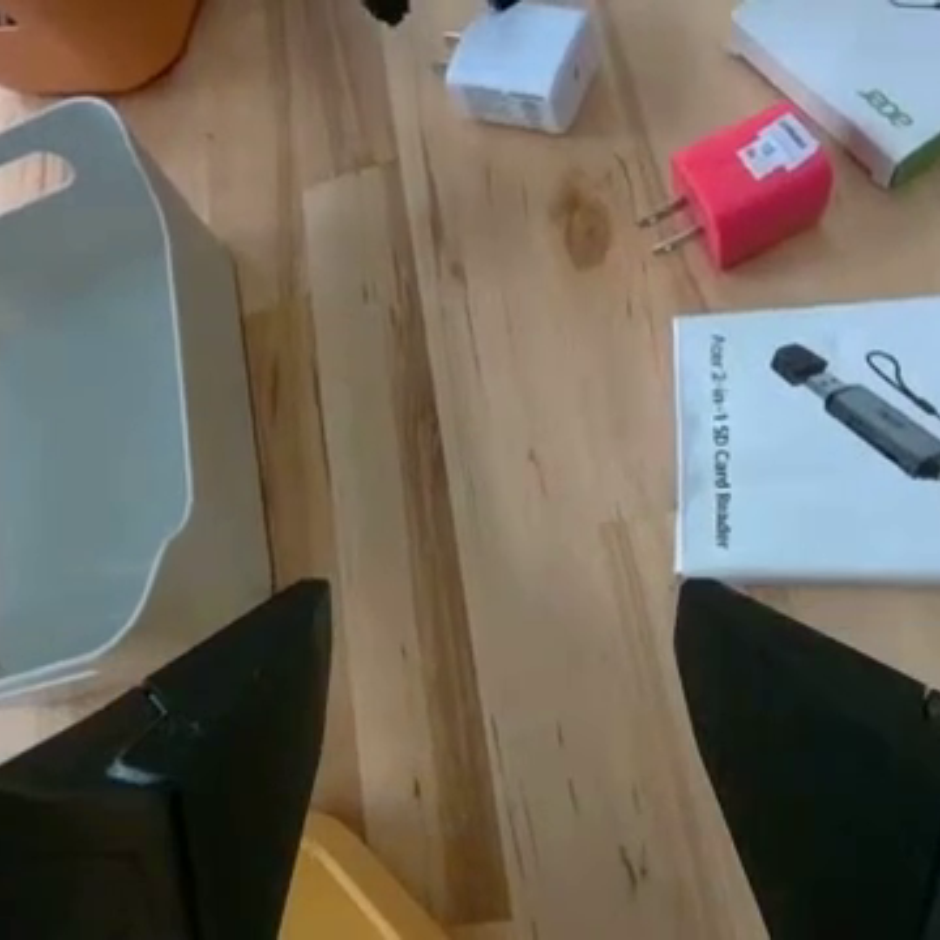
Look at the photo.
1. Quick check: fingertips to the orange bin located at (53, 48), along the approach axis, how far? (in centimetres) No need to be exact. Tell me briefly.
32 centimeters forward.
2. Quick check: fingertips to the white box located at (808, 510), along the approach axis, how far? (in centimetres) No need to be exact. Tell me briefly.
13 centimeters forward.
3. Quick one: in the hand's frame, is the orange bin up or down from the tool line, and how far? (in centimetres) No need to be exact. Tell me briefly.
Target offset 11 centimeters up.
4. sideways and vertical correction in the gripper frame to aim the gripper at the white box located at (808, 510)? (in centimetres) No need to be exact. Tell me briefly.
Go 10 centimeters right and 4 centimeters down.
